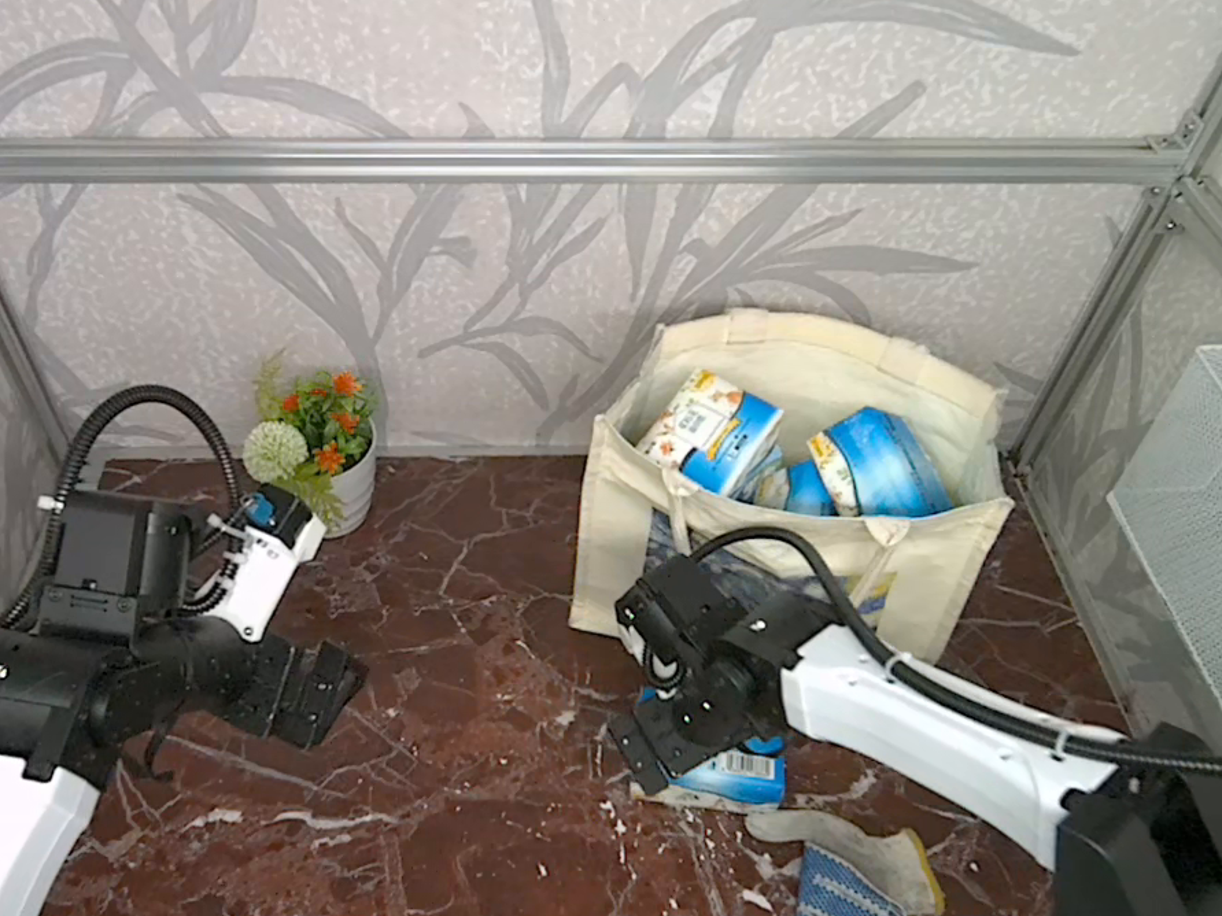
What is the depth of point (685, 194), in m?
1.016
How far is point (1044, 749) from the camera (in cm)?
50.0
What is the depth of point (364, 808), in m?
0.940
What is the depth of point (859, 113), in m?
0.954
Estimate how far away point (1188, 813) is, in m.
0.495
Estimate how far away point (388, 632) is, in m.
1.073
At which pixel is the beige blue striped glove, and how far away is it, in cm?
(868, 887), 87.1 cm
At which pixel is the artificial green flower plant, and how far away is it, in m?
(307, 435), 1.055 m
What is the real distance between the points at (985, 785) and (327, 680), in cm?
37.5
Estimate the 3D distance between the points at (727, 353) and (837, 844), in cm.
46.9
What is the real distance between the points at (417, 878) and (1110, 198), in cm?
95.0
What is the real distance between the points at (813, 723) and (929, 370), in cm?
46.3
